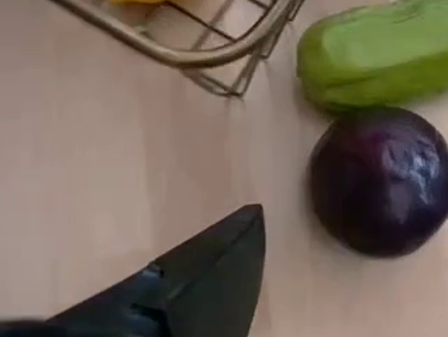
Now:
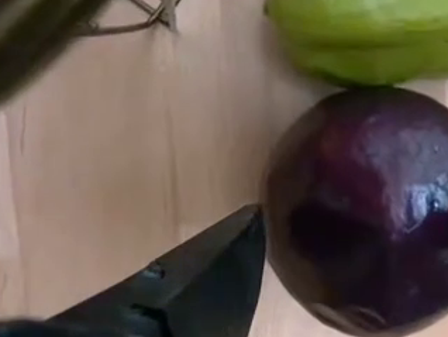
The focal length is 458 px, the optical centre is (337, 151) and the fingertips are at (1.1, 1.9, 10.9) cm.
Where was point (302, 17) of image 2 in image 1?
[319, 70]
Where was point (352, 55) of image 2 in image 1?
[349, 87]
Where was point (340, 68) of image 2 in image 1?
[343, 97]
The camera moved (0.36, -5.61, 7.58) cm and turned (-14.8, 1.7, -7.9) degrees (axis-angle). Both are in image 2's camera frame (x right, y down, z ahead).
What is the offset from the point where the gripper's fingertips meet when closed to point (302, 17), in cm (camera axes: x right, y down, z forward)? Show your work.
Match in image 1: (319, 70)
Lens distortion: small
Corrected for the turn = (319, 70) rotated by (14.8, -1.7, 7.9) degrees = (324, -64)
Parallax in y = -64 - 17 = -81 px
Pixels from centre = -64 - 151 = -215 px
Depth = (focal length * move down - pixels from centre * move ahead) / parallax = (458 * (-5.61) - (-215) * 7.58) / (-81) = (-2569.38 - (-1629.7)) / (-81) = -939.68 / (-81) = 11.6 cm
Right of the camera = (x - centre x) * depth / focal length = (302 - 337) * 11.6 / 458 = -0.9 cm
Down from the camera = (y - centre y) * depth / focal length = (17 - 151) * 11.6 / 458 = -3.4 cm
Offset = (right, down, depth) - fingertips = (-0.9, -3.4, 11.6) - (1.1, 1.9, 10.9) = (-2.0, -5.3, 0.7) cm
Between the fingers? no
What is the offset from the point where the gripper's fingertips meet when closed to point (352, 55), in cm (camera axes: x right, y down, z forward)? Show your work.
Match in image 1: (349, 87)
Lens distortion: small
Corrected for the turn = (349, 87) rotated by (14.8, -1.7, 7.9) degrees = (354, -39)
Parallax in y = -39 - 55 = -94 px
Pixels from centre = -39 - 151 = -190 px
Depth = (focal length * move down - pixels from centre * move ahead) / parallax = (458 * (-5.61) - (-190) * 7.58) / (-94) = (-2569.38 - (-1440.2)) / (-94) = -1129.18 / (-94) = 12.0 cm
Right of the camera = (x - centre x) * depth / focal length = (352 - 337) * 12.0 / 458 = 0.4 cm
Down from the camera = (y - centre y) * depth / focal length = (55 - 151) * 12.0 / 458 = -2.5 cm
Offset = (right, down, depth) - fingertips = (0.4, -2.5, 12.0) - (1.1, 1.9, 10.9) = (-0.7, -4.4, 1.1) cm
Between the fingers? no
